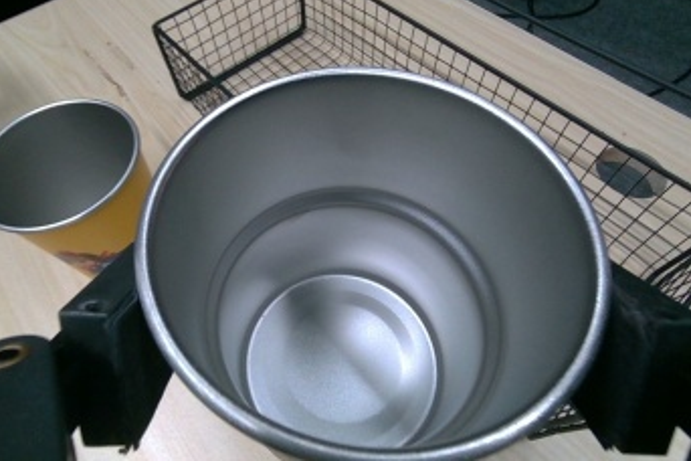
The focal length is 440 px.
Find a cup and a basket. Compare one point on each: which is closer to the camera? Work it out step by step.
Cup: pixel (59, 176), depth ≈ 26.8 cm
Basket: pixel (279, 25), depth ≈ 44.8 cm
Depths: 26.8 < 44.8
Closer: cup
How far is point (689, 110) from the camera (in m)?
1.21
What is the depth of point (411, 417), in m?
0.11
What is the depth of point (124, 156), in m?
0.27
